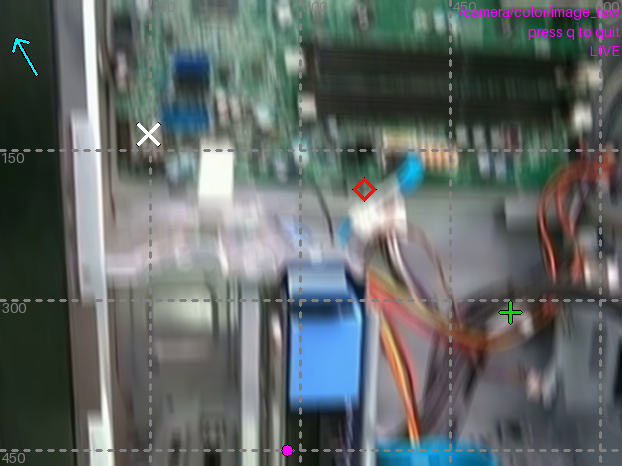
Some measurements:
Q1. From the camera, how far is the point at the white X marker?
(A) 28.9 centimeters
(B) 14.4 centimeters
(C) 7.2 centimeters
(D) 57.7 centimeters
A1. (A) 28.9 centimeters

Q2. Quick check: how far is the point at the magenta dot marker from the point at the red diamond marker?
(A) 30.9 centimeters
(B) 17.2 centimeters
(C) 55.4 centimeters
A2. (B) 17.2 centimeters

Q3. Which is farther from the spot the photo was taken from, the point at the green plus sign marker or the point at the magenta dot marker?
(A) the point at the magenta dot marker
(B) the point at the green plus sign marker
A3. (B) the point at the green plus sign marker

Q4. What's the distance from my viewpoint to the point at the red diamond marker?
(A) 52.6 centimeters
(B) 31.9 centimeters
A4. (B) 31.9 centimeters

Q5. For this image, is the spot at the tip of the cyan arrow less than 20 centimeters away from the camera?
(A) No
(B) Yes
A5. (B) Yes

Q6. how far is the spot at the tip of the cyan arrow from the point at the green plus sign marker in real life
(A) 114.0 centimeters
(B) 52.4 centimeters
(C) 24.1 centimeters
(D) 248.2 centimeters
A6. (C) 24.1 centimeters

